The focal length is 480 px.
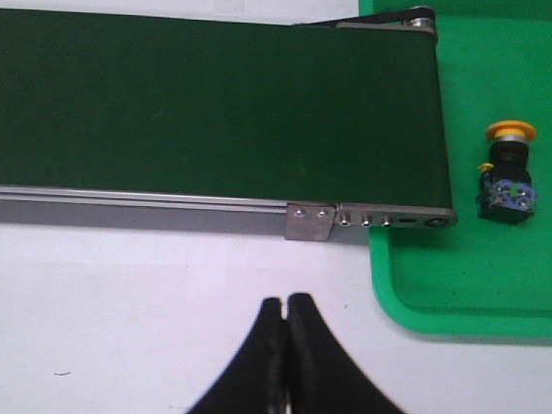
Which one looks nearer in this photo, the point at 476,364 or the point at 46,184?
the point at 46,184

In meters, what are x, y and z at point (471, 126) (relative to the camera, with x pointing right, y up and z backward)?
(0.169, 0.070, -0.417)

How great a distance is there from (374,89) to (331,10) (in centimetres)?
15.9

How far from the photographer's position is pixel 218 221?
0.376m

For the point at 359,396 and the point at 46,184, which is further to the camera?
the point at 46,184

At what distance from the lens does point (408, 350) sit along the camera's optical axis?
0.341 meters

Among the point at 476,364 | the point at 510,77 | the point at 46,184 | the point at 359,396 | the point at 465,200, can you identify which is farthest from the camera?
the point at 510,77

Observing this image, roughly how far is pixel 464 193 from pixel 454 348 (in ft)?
0.405

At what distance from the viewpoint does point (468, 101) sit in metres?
0.428

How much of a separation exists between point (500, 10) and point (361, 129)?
237mm

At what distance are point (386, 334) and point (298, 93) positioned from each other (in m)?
0.183

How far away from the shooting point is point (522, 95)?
1.417ft

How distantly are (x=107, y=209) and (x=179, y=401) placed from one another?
0.153 metres

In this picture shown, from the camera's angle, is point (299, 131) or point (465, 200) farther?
point (465, 200)

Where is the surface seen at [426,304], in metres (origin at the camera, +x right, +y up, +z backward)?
(0.110, -0.071, -0.353)

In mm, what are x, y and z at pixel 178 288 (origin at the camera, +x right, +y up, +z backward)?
(-71, -60, -355)

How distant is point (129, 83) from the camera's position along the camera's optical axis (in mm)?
345

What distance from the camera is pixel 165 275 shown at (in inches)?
14.11

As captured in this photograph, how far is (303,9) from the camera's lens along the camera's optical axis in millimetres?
468

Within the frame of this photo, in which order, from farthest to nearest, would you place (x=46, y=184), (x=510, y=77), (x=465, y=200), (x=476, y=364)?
(x=510, y=77) > (x=465, y=200) > (x=476, y=364) > (x=46, y=184)

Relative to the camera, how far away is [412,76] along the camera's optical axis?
1.167 feet

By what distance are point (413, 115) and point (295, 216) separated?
112 millimetres

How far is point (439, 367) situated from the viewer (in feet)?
1.106
